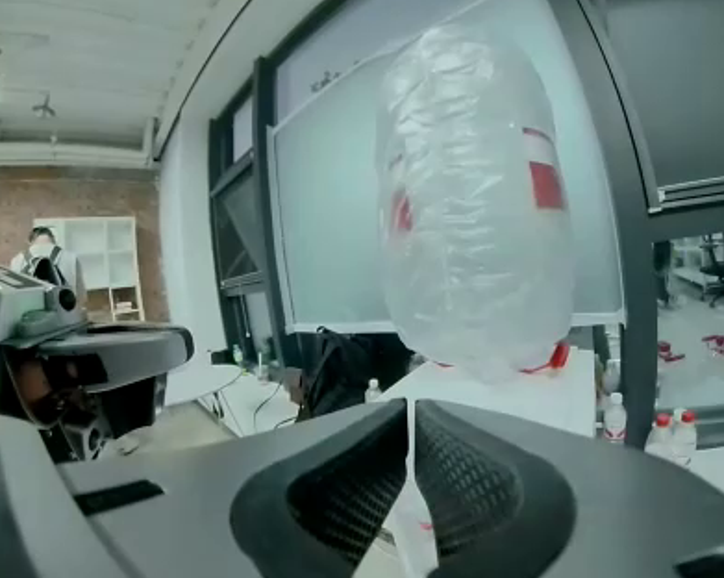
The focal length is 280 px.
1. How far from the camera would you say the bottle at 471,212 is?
30.3 cm
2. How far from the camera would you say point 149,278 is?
309.0 cm
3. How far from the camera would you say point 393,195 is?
38.4 cm
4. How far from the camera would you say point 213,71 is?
184.1 cm
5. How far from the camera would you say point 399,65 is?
34.2 cm
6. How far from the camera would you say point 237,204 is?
222.7 cm
